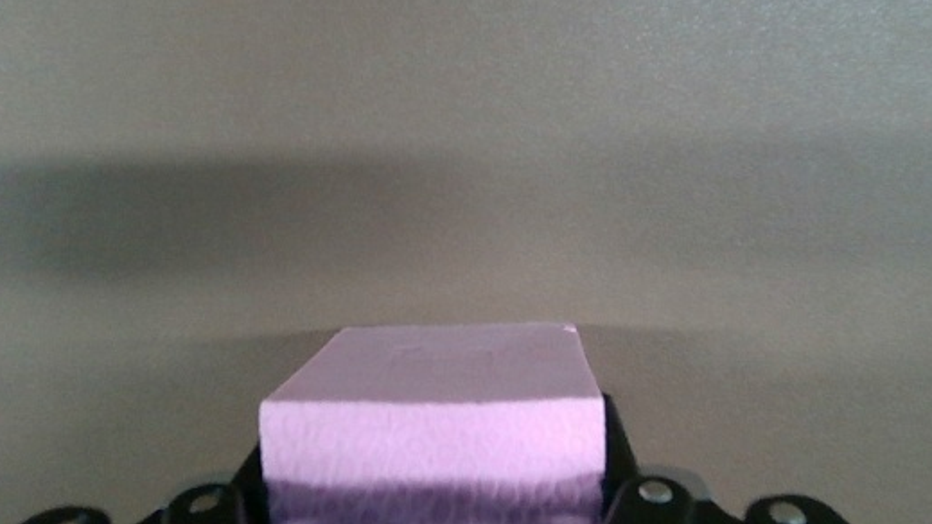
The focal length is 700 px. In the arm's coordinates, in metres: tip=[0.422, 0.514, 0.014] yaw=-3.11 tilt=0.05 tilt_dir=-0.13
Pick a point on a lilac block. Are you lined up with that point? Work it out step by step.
Lilac block: pixel (435, 402)
Going straight down, the gripper lands at: (450, 420)
Gap right in the picture ≈ 0.003 m
Gap up in the picture ≈ 0.027 m
Picture right, in the arm's axes = (cos(yaw), sin(yaw)) = (cos(-3.11), sin(-3.11)) = (-1.000, -0.032)
Picture up, in the arm's axes = (-sin(yaw), cos(yaw)) = (0.032, -1.000)
Move = gap right · picture right + gap up · picture up = 0.003 · (-1.000, -0.032) + 0.027 · (0.032, -1.000) = (-0.002, -0.027) m
Target = tip + move = (0.422, 0.514) + (-0.002, -0.027) = (0.420, 0.487) m
Length of the move = √((-0.002)² + (-0.027)²) = 0.027 m
Lined up (within 0.02 m)? 0.027 ≥ 0.02, so no
